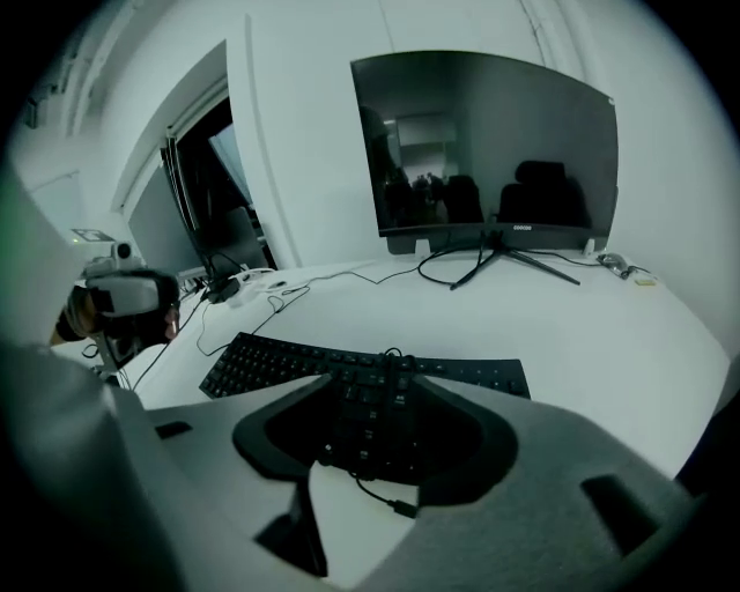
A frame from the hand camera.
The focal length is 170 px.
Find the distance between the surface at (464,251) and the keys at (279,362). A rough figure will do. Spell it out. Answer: Fifty-one centimetres
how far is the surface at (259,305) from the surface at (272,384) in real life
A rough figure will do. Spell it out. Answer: Twenty-nine centimetres
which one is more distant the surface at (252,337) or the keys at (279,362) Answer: The surface at (252,337)
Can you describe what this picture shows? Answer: A wide-angle view from a gripper shows a white desk with a black keyboard, cables and a curved monitor with a dark screen, while a hand holds a grey device on the left.
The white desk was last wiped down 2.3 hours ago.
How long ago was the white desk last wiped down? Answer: 2.3 hours ago
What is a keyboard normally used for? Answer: It is used for typing text and commands into a computer.
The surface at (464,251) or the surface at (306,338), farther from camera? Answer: The surface at (464,251)
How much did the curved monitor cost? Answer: The photo can't show what the monitor cost.
